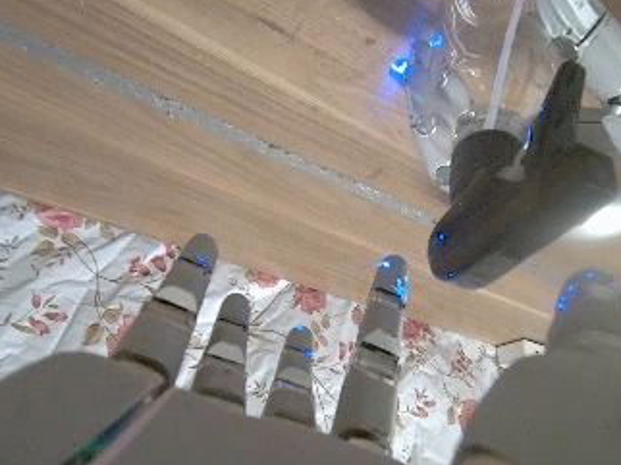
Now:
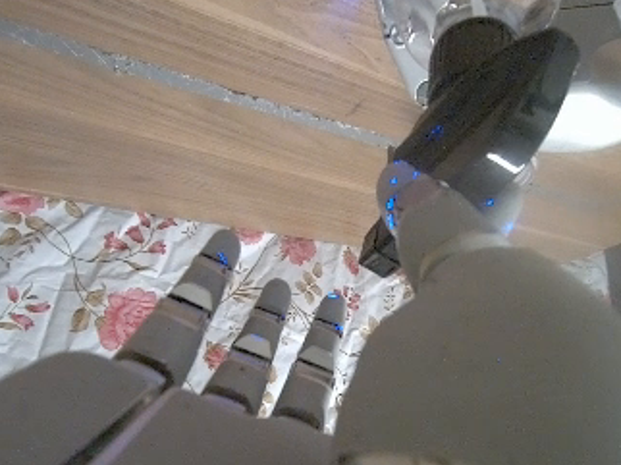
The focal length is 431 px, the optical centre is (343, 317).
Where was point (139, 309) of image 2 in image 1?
hidden
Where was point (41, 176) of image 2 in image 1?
[85, 198]
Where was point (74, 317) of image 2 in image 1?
[88, 330]
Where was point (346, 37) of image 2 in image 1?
[374, 110]
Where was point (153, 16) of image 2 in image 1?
[208, 72]
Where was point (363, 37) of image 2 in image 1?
[389, 112]
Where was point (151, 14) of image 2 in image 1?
[207, 70]
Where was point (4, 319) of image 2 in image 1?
[23, 322]
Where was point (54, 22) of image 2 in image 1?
[124, 66]
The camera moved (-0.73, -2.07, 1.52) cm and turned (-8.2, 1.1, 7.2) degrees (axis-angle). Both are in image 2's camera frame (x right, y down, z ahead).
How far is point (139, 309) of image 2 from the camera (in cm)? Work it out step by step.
Match in image 1: hidden, so can't triangulate
Depth by eye: about 55.9 cm
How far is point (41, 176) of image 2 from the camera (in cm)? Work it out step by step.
Match in image 1: (85, 198)
Lens distortion: small, but non-square pixels can throw off triangulation
Depth by eye: about 48.3 cm
